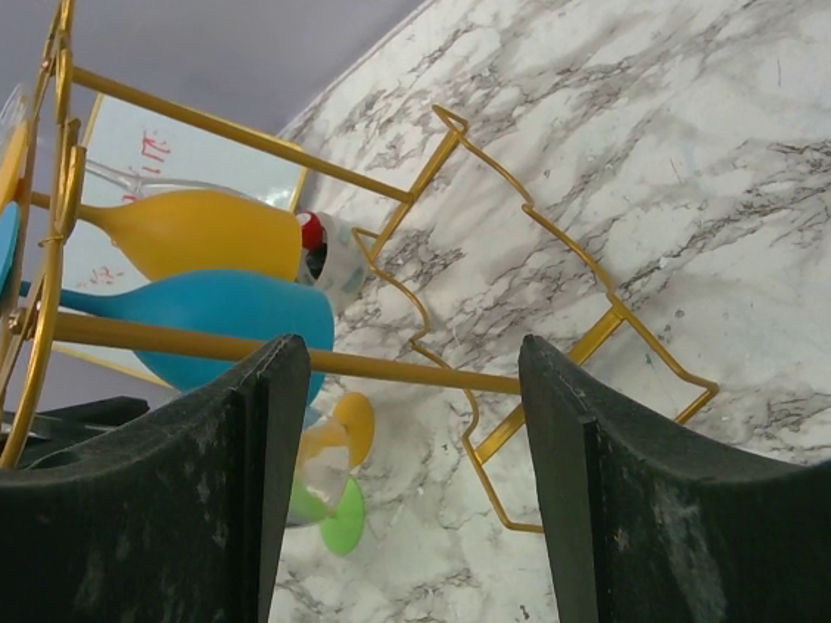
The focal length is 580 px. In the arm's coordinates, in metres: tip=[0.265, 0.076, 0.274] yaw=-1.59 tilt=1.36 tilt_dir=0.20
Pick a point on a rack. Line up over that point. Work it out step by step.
Rack: pixel (445, 374)
Where the gripper would land: (769, 433)
Offset right in the image ≈ -0.111 m
Offset up in the image ≈ 0.031 m
Image right, in the arm's axes = (cos(yaw), sin(yaw)) = (cos(-1.59), sin(-1.59)) = (-0.019, -1.000)
Image up, in the arm's axes = (-sin(yaw), cos(yaw)) = (1.000, -0.019)
Move = offset right × image right + offset up × image up = -0.111 × (-0.019, -1.000) + 0.031 × (1.000, -0.019) = (0.033, 0.110) m
Target = tip + move = (0.265, 0.076) + (0.033, 0.110) = (0.298, 0.186) m
Length of the move = √(0.033² + 0.110²) = 0.115 m
Lined up before the move (within 0.02 m)? 0.115 ≥ 0.02, so no
